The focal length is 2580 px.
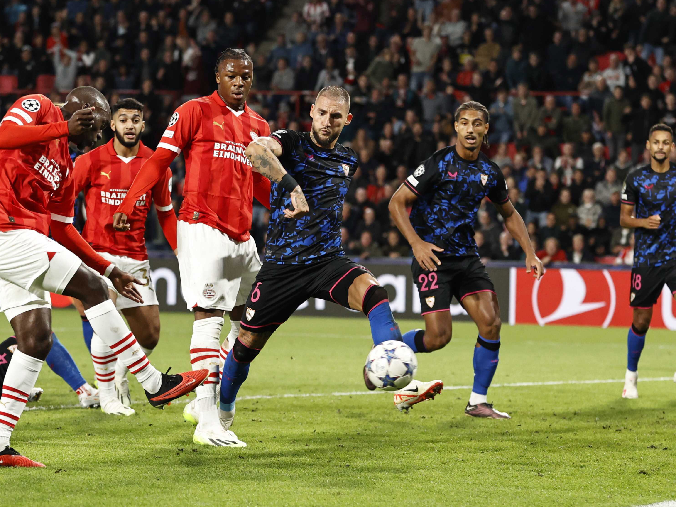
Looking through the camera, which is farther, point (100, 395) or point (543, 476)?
point (100, 395)

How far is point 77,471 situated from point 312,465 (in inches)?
57.7

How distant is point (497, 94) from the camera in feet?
145

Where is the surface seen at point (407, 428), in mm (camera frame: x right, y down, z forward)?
(481, 1217, 17891)

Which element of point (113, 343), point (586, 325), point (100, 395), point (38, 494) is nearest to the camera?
point (38, 494)

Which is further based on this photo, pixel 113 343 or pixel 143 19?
pixel 143 19

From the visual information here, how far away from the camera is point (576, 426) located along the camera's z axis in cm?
1831

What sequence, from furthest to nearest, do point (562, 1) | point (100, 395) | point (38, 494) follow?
point (562, 1)
point (100, 395)
point (38, 494)

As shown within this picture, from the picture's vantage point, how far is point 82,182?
19940 mm

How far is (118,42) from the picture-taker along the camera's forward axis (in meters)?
51.5

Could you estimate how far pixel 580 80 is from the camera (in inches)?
1751

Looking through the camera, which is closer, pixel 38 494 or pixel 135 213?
pixel 38 494

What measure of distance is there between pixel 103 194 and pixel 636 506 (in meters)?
8.69

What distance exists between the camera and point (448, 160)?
1928 centimetres

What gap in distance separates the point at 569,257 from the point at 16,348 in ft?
80.0

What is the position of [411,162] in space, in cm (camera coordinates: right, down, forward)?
(122, -151, 4281)

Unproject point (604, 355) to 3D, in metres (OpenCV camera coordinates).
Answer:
(3.21, 1.22, 31.02)

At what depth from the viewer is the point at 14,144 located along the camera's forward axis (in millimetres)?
14366

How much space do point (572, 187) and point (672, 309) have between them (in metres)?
3.59

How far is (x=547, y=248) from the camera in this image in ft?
130

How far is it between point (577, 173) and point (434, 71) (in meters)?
6.21

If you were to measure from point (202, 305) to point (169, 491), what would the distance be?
16.2 ft

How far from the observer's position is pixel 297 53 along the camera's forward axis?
49336 mm
